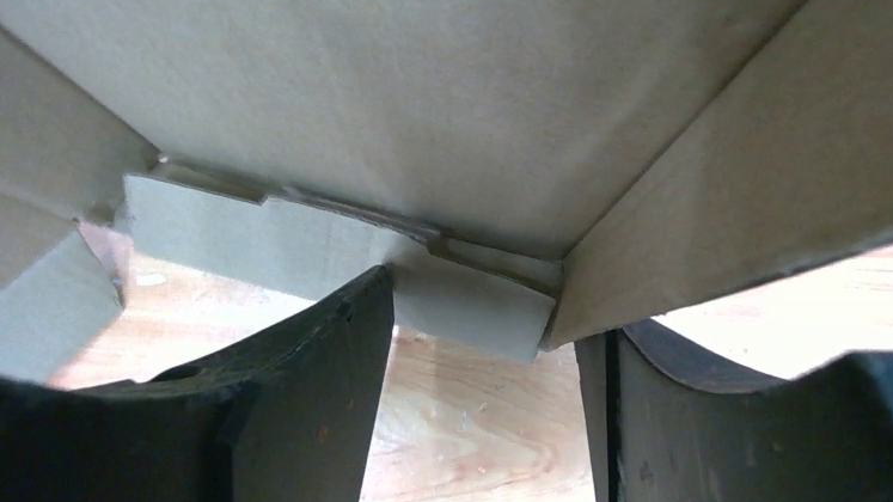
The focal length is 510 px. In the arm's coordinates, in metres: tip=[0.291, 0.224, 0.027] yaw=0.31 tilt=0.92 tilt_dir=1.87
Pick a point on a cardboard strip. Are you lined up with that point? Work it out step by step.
Cardboard strip: pixel (846, 151)
Spot straight below the gripper: (481, 278)
Offset right in the picture: about 0.037 m
Offset up in the picture: about 0.020 m
Picture right, in the arm's axes = (cos(yaw), sin(yaw)) = (cos(0.31), sin(0.31)) = (0.952, 0.305)
Picture up, in the arm's axes = (-sin(yaw), cos(yaw)) = (-0.305, 0.952)
Move = offset right * picture right + offset up * picture up = 0.037 * (0.952, 0.305) + 0.020 * (-0.305, 0.952) = (0.029, 0.030) m
New position = tip + move = (0.291, 0.224) + (0.029, 0.030) = (0.320, 0.254) m
Distance to move = sqrt(0.029^2 + 0.030^2) = 0.042 m
Lined up (within 0.02 m)? 0.042 >= 0.02, so no
